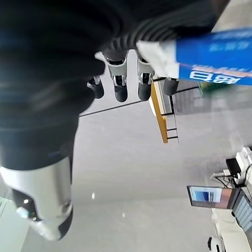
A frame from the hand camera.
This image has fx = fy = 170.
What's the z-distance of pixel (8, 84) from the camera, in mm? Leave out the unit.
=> 50
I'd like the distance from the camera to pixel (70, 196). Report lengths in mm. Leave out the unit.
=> 96
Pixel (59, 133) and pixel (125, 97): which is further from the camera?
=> pixel (125, 97)
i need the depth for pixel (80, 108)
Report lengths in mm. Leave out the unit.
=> 69
